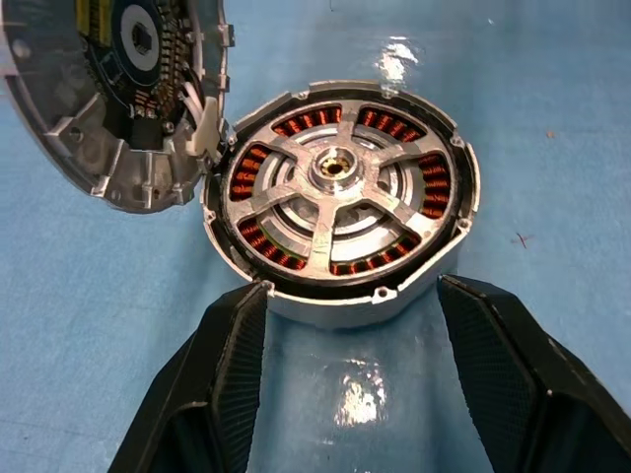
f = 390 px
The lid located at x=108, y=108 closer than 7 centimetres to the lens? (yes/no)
No
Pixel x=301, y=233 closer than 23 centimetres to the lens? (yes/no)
Yes
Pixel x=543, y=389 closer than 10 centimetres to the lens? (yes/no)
Yes
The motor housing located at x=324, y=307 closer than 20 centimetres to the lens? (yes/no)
Yes
